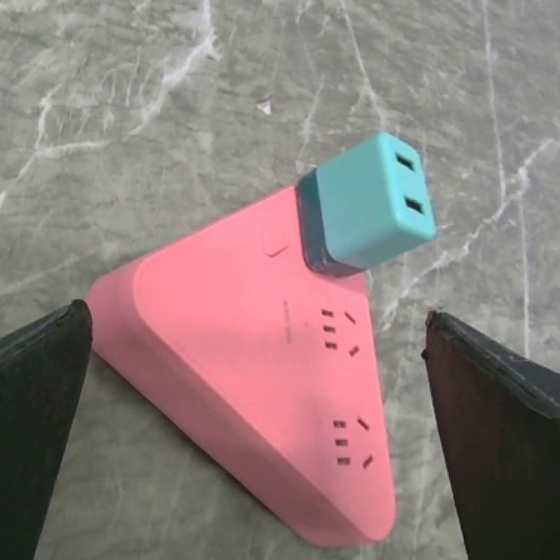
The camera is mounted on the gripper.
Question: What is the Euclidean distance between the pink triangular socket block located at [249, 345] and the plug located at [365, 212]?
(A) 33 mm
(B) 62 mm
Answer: B

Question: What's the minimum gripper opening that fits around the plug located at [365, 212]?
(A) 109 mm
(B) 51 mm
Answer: B

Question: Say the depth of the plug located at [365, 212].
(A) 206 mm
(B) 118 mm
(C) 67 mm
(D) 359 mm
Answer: A

